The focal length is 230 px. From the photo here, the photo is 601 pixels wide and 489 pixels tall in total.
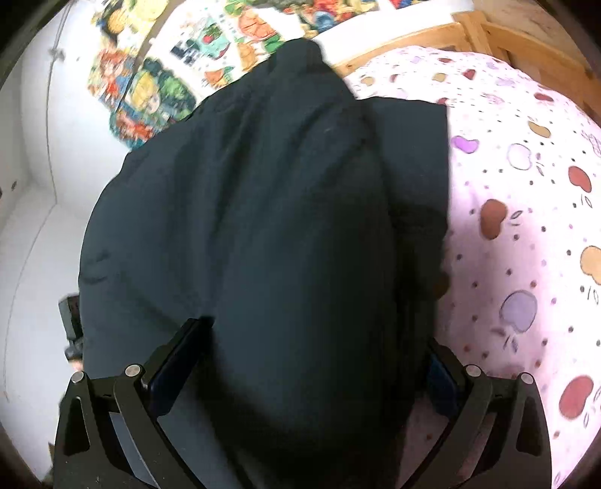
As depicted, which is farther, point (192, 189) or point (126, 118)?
point (126, 118)

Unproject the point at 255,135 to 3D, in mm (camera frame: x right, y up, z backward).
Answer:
(-25, 62, -110)

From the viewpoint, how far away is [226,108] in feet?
0.39

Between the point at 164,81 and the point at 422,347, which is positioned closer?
the point at 422,347

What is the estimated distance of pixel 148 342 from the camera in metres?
0.11

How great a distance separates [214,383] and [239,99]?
0.16m

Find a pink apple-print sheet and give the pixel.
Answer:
(526, 245)

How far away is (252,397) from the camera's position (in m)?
0.08

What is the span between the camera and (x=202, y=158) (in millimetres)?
119

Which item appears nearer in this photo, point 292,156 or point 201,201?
point 292,156

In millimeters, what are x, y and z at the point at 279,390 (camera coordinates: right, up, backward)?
(-8, -48, -72)

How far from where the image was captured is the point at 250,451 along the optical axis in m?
0.07

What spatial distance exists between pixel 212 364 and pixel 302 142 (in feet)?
0.35

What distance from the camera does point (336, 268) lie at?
75mm

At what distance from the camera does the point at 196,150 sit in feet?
0.40

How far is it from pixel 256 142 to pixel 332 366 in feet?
0.35

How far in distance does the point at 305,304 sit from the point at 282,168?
5.7 cm

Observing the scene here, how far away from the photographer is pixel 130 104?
553 millimetres
